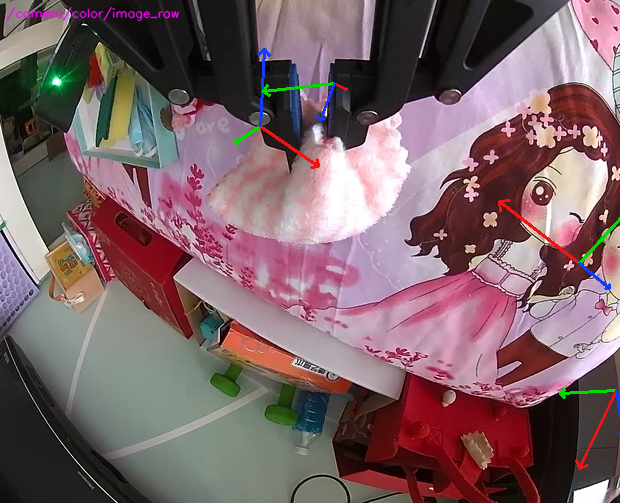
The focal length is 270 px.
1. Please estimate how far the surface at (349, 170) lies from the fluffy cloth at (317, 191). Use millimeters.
18
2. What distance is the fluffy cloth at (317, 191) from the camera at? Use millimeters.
110
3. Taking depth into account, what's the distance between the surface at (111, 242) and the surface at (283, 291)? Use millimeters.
456
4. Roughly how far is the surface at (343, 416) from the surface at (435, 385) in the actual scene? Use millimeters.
304
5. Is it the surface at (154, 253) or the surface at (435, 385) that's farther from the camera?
surface at (154, 253)
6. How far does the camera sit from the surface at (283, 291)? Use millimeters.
336
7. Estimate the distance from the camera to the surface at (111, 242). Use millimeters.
488
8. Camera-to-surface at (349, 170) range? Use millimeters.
111
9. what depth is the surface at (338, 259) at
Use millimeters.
258
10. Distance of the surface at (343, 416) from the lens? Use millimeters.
550
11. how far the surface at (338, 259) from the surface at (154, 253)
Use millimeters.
403
